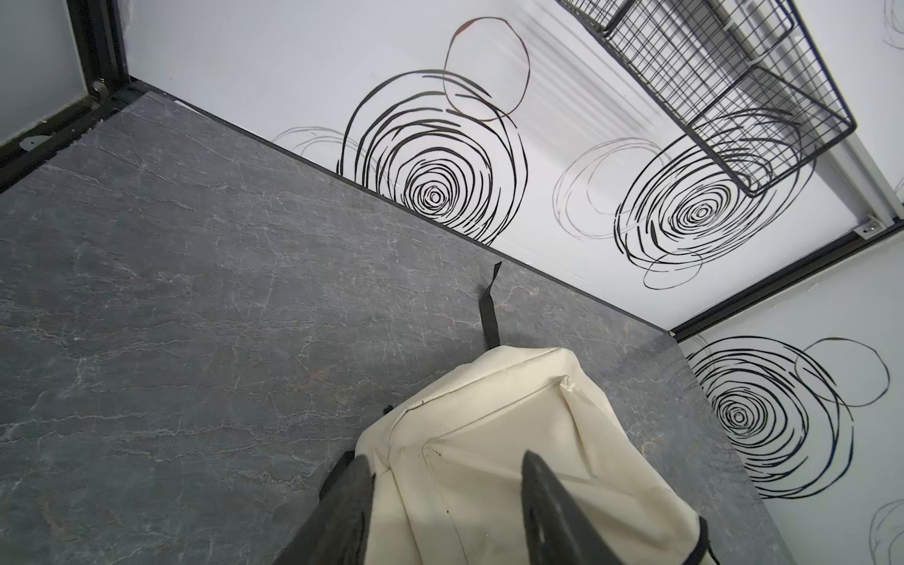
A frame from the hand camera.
Operator: How far must I translate sideways so my jaws align with the black strap at (488,310) in cm?
Robot: 6 right
Operator: In gripper-forward terms, how far away is the black strap at (488,310) from the tips in cm?
Robot: 35
